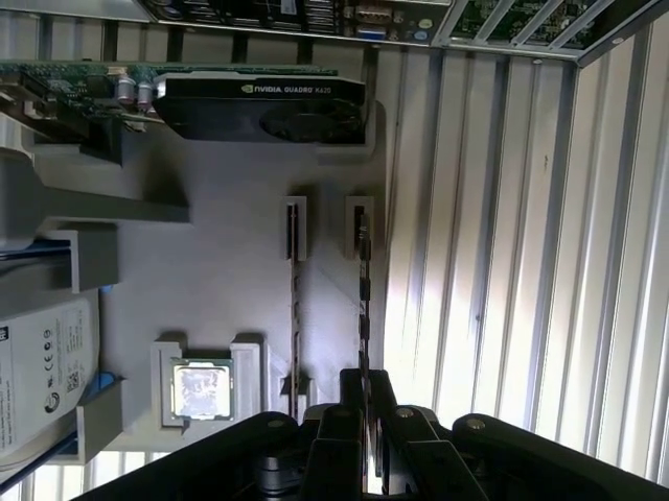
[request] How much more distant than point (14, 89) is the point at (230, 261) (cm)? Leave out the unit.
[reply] 7.5
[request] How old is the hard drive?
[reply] The photo can't show how old the hard drive is.
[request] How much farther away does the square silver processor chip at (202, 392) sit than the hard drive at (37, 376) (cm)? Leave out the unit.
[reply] 4.2
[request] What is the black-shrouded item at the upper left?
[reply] It is an NVIDIA Quadro graphics card.
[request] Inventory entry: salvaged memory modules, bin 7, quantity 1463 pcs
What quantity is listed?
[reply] 1463 pcs
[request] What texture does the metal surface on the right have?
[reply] Parallel ridges
